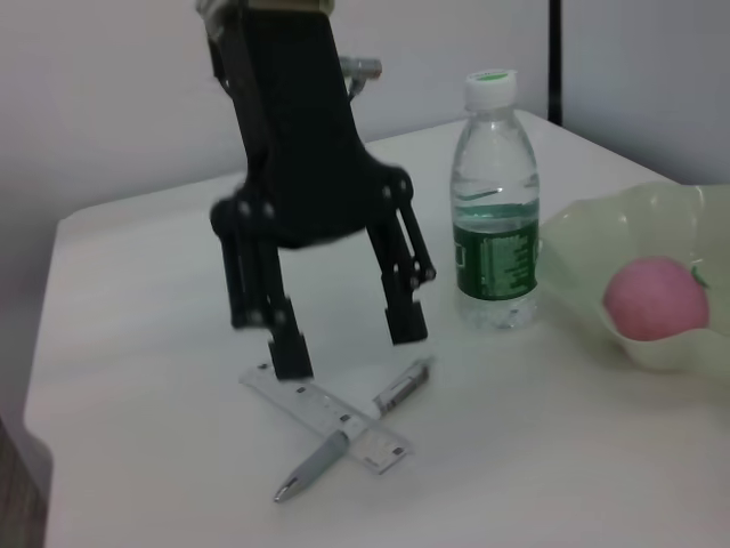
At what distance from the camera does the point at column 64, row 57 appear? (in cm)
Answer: about 74 cm
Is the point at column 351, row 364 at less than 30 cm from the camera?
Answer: nope
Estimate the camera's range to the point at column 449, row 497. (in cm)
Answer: about 37 cm
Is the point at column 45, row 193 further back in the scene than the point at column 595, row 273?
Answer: yep
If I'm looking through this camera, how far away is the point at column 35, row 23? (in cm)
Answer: about 72 cm
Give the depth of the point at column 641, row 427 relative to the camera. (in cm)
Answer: about 40 cm
